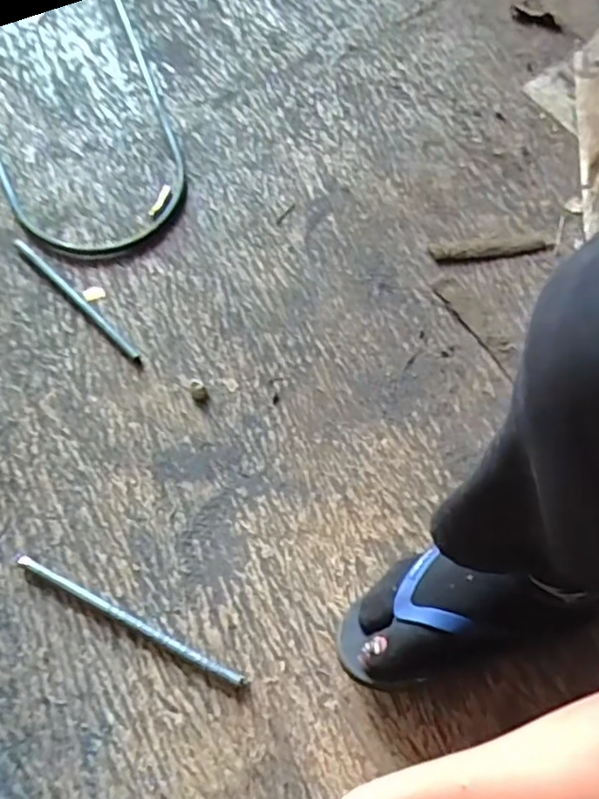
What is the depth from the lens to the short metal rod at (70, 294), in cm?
74.6
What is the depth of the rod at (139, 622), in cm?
58.9
